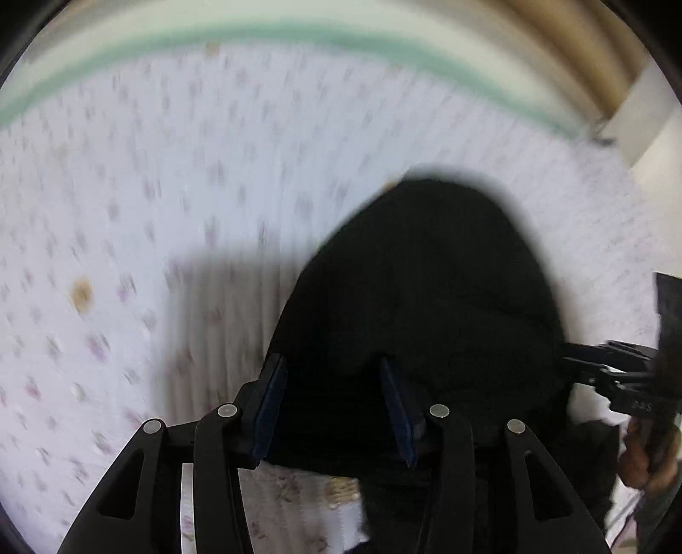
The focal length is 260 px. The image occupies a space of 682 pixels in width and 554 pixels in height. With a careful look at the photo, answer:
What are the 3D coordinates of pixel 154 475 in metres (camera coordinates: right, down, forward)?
(-0.049, 0.049, 0.043)

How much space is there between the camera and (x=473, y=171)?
21.0cm

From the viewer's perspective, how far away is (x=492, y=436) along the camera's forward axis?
0.218 ft

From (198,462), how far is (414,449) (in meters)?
0.062

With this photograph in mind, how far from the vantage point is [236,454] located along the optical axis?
6.2 centimetres

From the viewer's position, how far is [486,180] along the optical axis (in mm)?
212

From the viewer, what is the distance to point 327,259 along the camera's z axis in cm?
14.0

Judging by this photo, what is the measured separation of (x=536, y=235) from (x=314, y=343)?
0.823ft

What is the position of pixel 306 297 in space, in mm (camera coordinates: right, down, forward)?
(-16, 4, 132)

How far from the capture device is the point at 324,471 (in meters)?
0.107

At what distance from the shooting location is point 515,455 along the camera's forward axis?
5.2 cm

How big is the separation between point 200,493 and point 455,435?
71mm

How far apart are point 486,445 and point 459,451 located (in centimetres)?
1.6

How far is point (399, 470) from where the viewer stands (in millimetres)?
109

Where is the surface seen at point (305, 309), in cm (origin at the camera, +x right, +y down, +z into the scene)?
(-1.6, 1.0, 13.0)

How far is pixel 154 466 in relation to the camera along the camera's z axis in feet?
0.152

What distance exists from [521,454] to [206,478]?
0.286 ft
